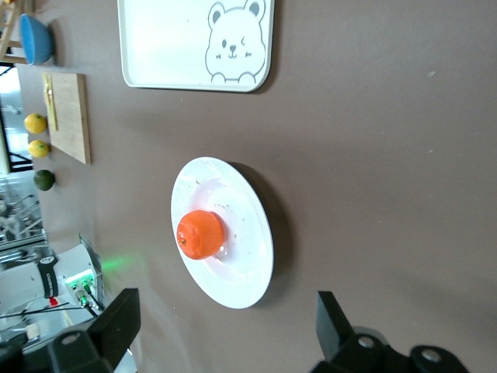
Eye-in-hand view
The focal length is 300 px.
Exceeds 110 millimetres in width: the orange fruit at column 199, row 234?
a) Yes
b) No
b
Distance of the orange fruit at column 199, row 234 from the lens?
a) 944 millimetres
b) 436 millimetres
b
